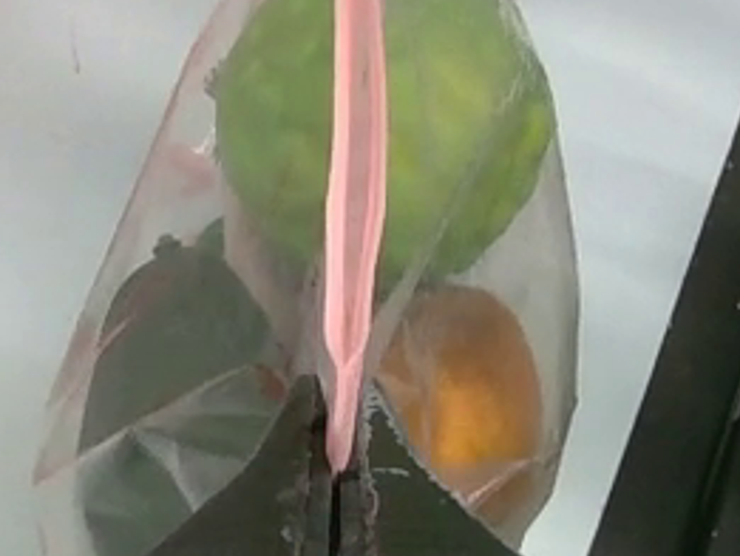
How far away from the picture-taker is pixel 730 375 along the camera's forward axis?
0.488 m

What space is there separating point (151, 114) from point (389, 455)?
43.3 cm

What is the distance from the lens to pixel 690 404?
480 mm

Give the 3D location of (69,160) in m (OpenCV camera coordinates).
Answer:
(-0.140, -0.055, 0.514)

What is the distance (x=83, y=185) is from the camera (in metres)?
0.509

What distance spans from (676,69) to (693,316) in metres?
0.125

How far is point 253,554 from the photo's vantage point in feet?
0.289

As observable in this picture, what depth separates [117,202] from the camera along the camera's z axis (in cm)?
50.5

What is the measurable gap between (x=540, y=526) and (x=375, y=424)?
1.124ft

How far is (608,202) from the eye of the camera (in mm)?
509

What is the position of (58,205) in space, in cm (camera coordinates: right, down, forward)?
(-14.3, -3.3, 50.5)

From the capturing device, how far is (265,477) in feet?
0.351

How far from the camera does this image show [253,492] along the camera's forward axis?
10.3cm

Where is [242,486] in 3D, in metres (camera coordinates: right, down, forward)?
(-0.012, 0.020, 0.105)

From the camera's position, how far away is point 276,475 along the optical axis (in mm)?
108
